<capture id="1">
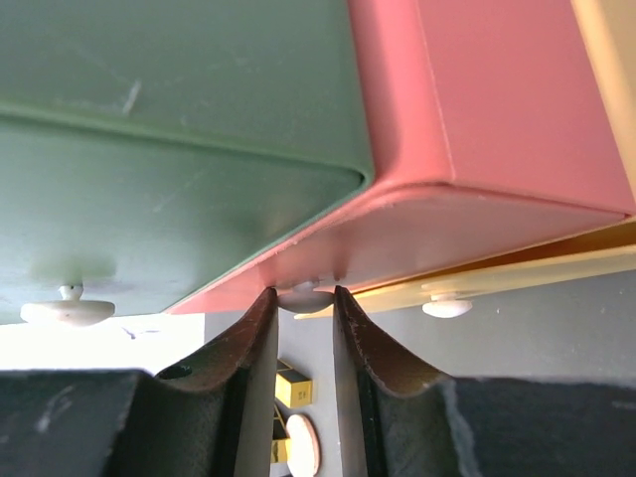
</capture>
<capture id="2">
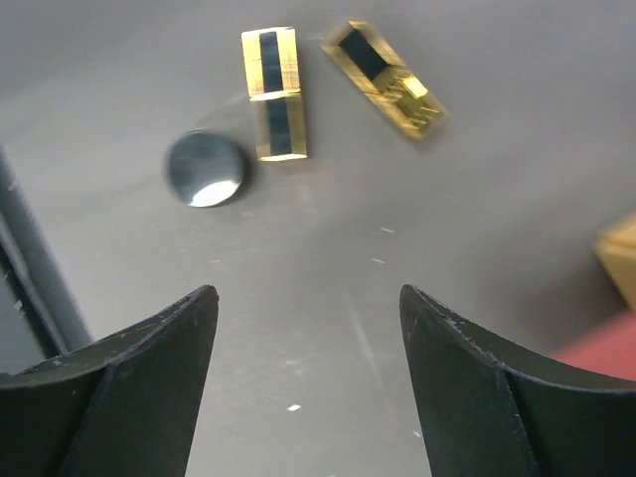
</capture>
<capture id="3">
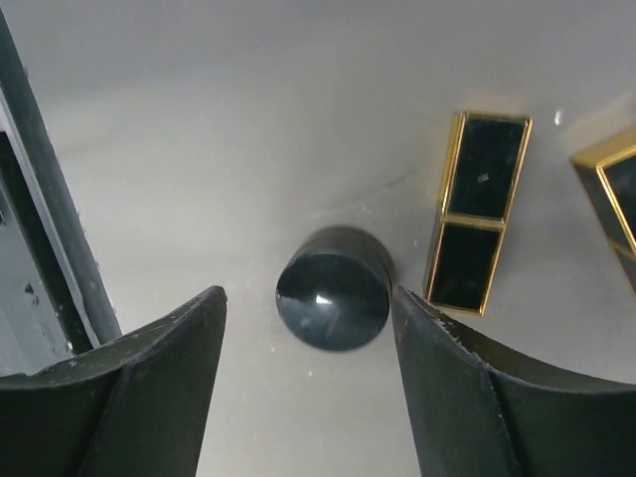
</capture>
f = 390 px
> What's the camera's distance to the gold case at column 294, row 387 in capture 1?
351mm
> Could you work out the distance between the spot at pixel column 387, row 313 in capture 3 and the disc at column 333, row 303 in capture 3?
21mm
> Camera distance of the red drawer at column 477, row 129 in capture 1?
56mm
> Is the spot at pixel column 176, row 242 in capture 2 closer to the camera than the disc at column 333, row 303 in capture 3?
no
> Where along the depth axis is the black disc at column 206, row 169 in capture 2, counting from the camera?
225mm
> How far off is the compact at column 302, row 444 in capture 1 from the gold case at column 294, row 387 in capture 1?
52mm
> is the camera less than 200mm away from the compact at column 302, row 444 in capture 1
no
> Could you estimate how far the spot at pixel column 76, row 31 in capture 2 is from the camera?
248mm
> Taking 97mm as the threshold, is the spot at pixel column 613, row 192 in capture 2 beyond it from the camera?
yes
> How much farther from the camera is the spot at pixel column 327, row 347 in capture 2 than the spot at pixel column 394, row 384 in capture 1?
207mm
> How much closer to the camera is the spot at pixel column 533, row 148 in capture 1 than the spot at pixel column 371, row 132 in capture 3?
94mm
